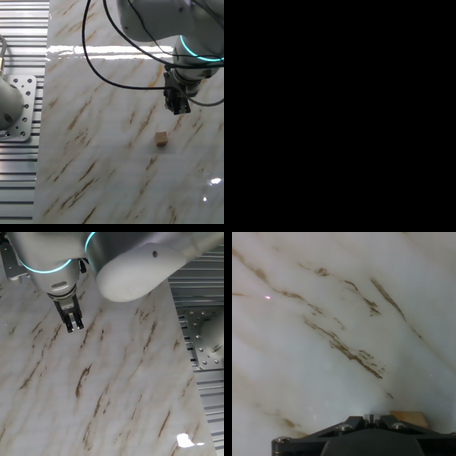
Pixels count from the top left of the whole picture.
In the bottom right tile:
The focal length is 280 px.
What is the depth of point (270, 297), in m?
0.247
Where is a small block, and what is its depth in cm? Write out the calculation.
Position in the image: (411, 417)
Opposite edges: (391, 411), (427, 421)
Size in the image = sqrt((427 - 391)**2 + (421 - 411)**2) = 37 px
Real size ~ 3.3 cm
Depth = focal length * real size / size in the image = 280 * 3.3 / 37 = 25.0 cm
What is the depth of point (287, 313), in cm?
24.9
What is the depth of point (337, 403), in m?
0.260
